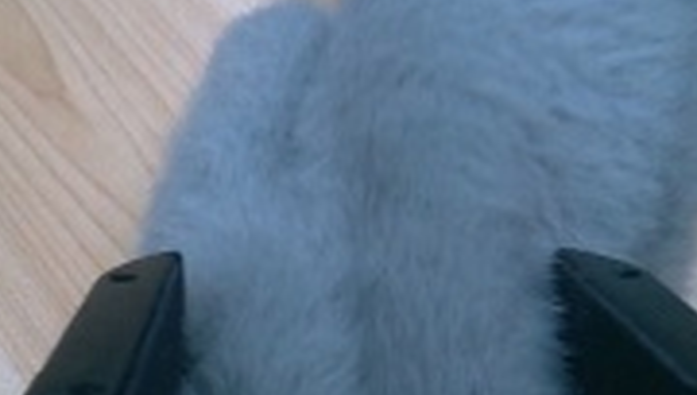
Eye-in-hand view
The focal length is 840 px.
In this picture, how far from the camera is pixel (509, 180)? Tell me briefly.
Looking through the camera, pixel (509, 180) is about 4.3 inches away.
Is pixel (218, 156) at less than 8 inches from the camera?
Yes
Find the distance between pixel (218, 156) and pixel (493, 288). Tell me briefly.
Pixel (493, 288) lies at a distance from pixel (218, 156) of about 2.4 inches.
Would you say pixel (633, 292) sits under 2 inches away from the camera?
No
Please report the distance between the lens and pixel (644, 36). Tell me briefly.
Pixel (644, 36) is at a depth of 4.8 inches.
